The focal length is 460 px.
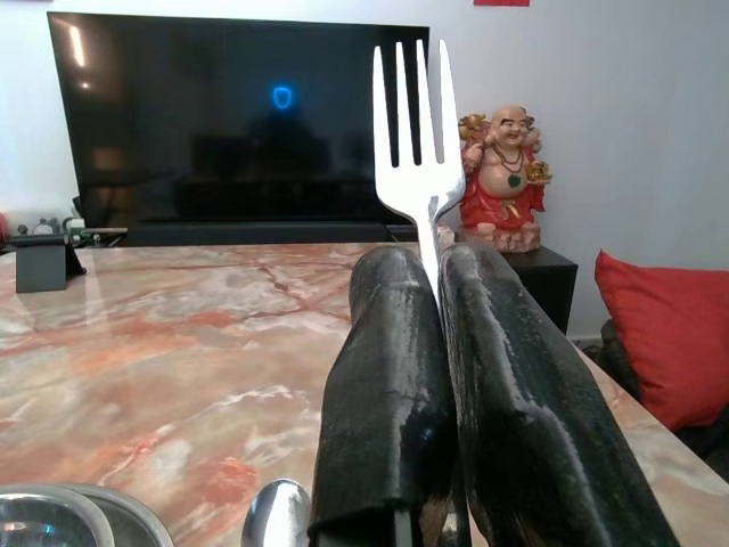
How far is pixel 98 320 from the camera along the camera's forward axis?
58.0 centimetres

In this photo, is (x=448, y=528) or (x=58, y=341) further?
(x=58, y=341)

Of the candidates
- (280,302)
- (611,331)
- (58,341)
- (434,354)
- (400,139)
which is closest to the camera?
(434,354)

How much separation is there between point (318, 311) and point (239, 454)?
271 millimetres

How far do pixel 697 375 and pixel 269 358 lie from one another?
79.5 centimetres

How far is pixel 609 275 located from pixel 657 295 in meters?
0.10

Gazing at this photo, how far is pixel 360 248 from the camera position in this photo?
2.997 feet

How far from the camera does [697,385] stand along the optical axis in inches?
32.50

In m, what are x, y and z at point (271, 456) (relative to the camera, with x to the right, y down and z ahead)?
(-0.069, 0.136, 0.342)

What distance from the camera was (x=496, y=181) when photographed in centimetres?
144.2

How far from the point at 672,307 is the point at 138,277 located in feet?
3.24

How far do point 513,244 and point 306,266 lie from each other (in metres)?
0.89

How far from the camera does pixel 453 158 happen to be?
122 millimetres

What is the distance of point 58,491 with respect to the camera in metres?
0.24

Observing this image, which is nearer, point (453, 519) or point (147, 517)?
point (453, 519)

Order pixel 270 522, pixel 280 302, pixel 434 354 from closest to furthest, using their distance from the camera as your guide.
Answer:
1. pixel 434 354
2. pixel 270 522
3. pixel 280 302

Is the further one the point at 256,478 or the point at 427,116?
the point at 256,478

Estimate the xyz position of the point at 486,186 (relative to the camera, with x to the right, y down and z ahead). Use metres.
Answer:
(0.393, -0.281, 1.457)

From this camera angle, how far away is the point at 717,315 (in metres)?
0.87

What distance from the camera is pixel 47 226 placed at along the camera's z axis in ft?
5.08

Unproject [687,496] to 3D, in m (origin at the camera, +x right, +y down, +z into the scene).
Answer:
(0.218, 0.149, 0.307)

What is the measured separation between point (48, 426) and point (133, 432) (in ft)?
0.25

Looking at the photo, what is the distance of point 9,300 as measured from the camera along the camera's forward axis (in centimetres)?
65.1
